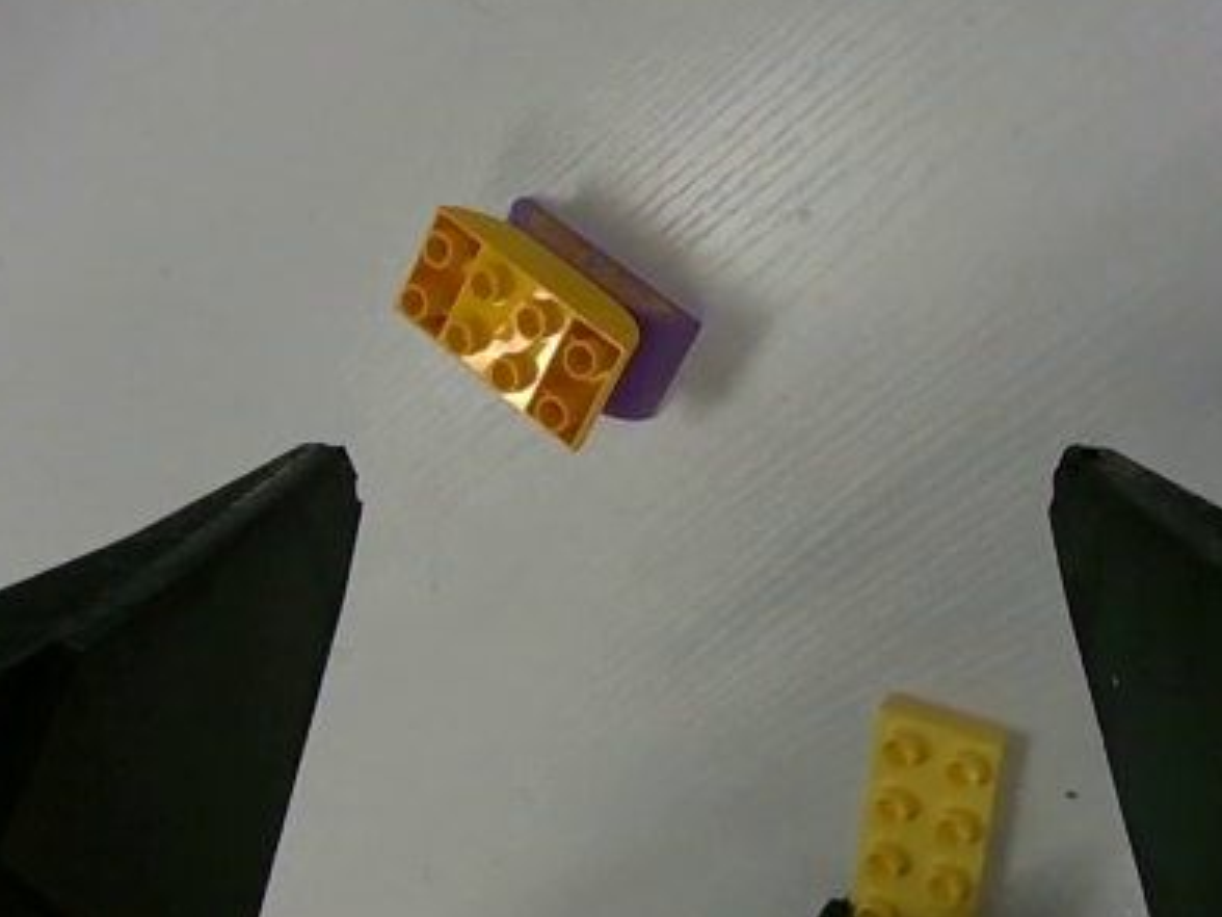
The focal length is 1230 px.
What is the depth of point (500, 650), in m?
0.366
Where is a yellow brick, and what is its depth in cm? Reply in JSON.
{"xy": [939, 759], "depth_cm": 30.1}
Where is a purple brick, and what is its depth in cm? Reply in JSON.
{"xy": [668, 329], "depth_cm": 31.2}
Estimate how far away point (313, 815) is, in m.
0.411
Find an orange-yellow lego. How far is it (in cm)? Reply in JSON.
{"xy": [503, 304], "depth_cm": 30.0}
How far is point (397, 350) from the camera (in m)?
0.367
